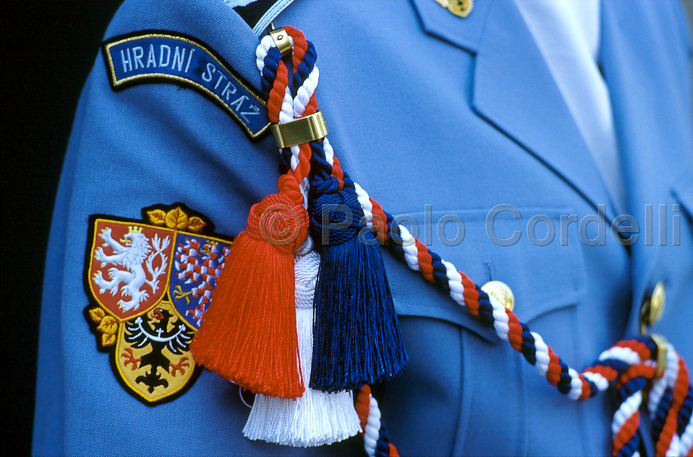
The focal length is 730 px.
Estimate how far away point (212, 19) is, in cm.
36.7
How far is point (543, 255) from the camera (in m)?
0.419
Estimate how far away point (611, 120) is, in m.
0.484
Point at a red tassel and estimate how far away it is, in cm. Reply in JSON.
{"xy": [257, 303], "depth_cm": 34.7}
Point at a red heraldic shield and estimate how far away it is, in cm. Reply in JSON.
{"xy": [151, 295], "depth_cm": 36.9}
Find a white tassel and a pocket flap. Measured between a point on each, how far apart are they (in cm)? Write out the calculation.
White tassel: pixel (312, 405), depth ≈ 36.1 cm
Pocket flap: pixel (494, 262), depth ≈ 40.3 cm
Difference in the image plane ≈ 12.1 cm
Depth difference = 40.3 - 36.1 = 4.2 cm
Distance = √(difference in the image plane² + depth difference²) = √(12.1² + 4.2²) = 12.8 cm
